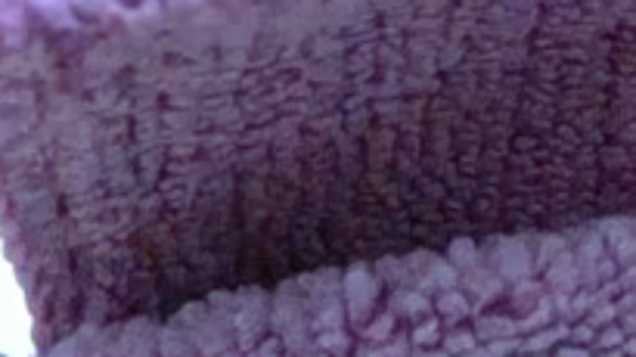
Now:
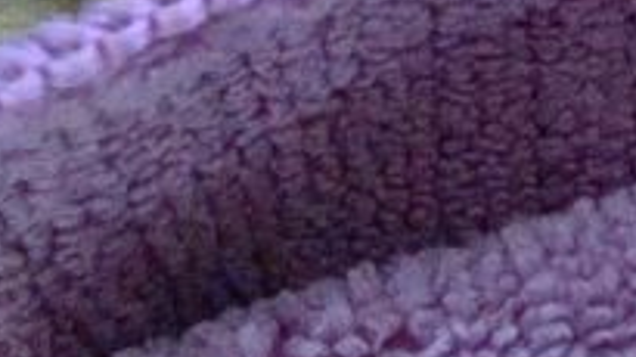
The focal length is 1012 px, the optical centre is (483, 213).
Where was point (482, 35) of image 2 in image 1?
moved
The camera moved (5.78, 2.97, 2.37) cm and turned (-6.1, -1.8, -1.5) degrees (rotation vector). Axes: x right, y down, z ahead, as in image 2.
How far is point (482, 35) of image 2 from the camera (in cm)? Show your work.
In image 1: it moved, so can't triangulate
Depth by eye ≈ 7.6 cm
